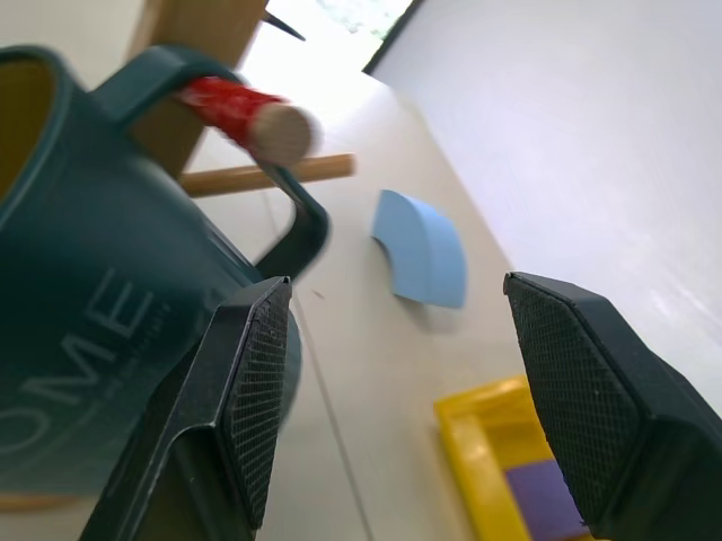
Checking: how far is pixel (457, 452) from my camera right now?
316 mm
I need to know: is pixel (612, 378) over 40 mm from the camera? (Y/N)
Y
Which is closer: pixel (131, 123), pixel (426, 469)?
pixel (131, 123)
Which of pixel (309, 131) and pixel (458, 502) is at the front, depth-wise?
pixel (309, 131)
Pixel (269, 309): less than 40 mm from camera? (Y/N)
N
